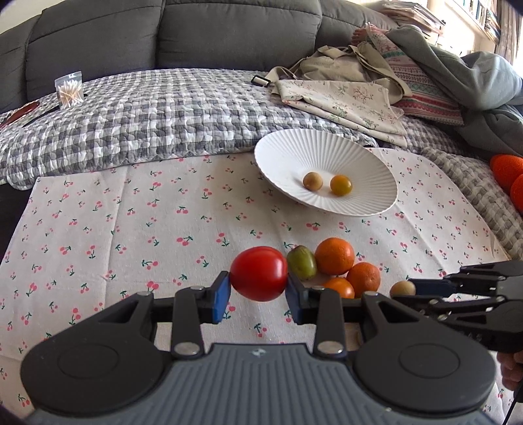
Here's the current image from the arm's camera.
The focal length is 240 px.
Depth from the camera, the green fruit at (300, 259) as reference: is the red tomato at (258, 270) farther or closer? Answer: closer
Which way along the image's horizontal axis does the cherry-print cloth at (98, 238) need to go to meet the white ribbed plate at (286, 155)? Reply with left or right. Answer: right
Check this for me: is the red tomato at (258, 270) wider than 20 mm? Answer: Yes
